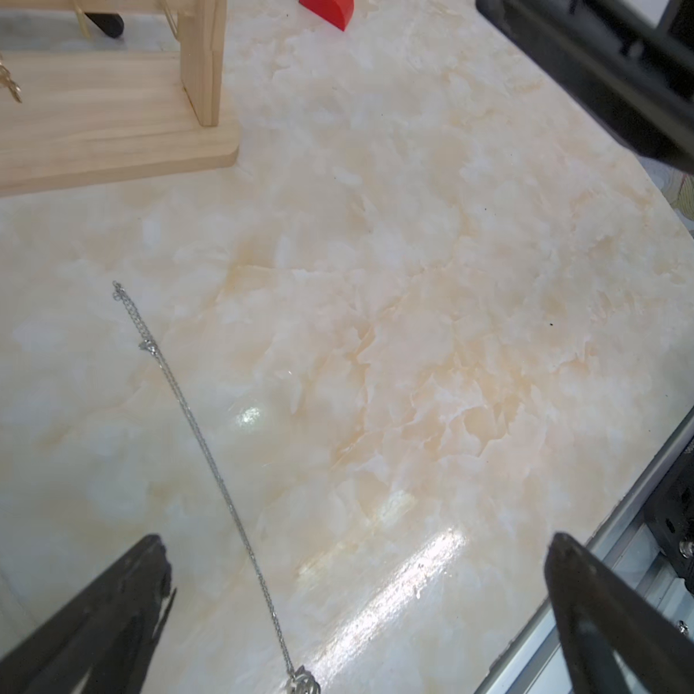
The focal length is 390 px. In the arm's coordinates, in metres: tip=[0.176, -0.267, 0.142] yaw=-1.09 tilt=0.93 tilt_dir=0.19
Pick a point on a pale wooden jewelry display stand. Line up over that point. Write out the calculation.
Pale wooden jewelry display stand: at (19, 137)
Going straight down, the gripper lands at: (270, 535)
Gap right in the image ≈ -0.160 m
Gap up in the image ≈ 0.193 m
Image right, in the arm's axes = (cos(yaw), sin(yaw)) = (cos(-1.09), sin(-1.09)) = (0.462, -0.887)
Image up, in the arm's axes = (-sin(yaw), cos(yaw)) = (0.887, 0.462)
Move = gap right × image right + gap up × image up = -0.160 × (0.462, -0.887) + 0.193 × (0.887, 0.462) = (0.097, 0.231) m
Goal = tip + move = (0.176, -0.267) + (0.097, 0.231) = (0.273, -0.036) m
Length of the move = √(0.097² + 0.231²) = 0.251 m
Already lined up (within 0.02 m)? 0.251 ≥ 0.02, so no
